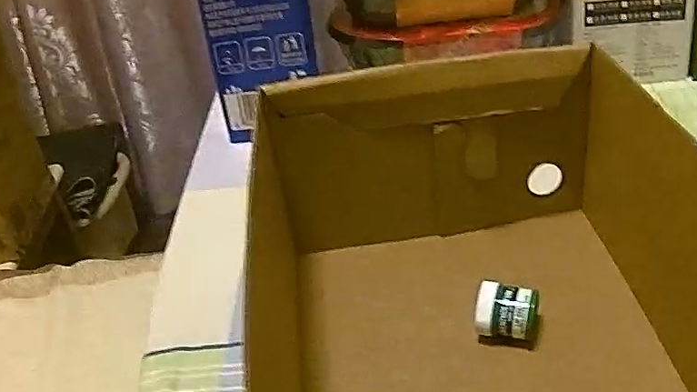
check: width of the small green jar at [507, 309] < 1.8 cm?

No

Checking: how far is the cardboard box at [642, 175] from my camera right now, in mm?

Approximately 356 mm.

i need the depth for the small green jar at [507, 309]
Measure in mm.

365 mm or so.

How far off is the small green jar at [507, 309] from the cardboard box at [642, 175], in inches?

It's about 4 in.

